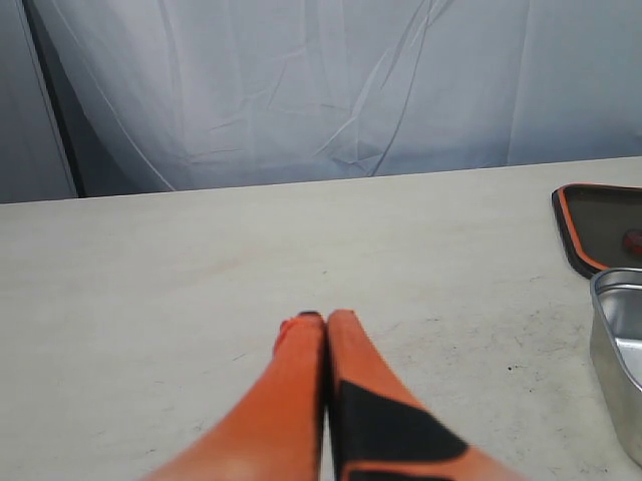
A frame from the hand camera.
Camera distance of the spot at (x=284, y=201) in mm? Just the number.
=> 637
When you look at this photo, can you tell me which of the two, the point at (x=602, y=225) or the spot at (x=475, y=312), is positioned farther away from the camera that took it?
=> point at (x=602, y=225)
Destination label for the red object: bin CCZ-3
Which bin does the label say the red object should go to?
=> The red object should go to bin CCZ-3.
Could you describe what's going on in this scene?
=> An orange and black gripper reaches over a pale, mostly bare tabletop, with a small red object partly visible at its tips. On the right are a silvery metal container and a dark tray with an orange edge, both cut off by the frame. A wrinkled, greyish sheet hangs behind the table.
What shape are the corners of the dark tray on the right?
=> Rounded
